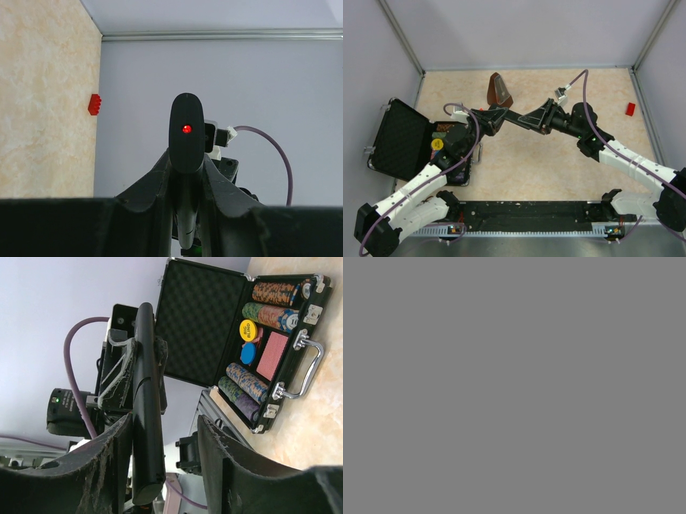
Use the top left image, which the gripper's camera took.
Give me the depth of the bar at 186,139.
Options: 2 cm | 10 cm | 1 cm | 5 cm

10 cm

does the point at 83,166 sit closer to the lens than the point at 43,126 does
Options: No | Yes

No

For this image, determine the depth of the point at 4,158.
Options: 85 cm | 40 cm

40 cm

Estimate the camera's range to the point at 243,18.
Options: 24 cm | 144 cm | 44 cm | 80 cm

80 cm

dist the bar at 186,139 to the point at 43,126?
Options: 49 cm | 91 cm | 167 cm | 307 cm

49 cm

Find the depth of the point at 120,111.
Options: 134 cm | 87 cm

87 cm

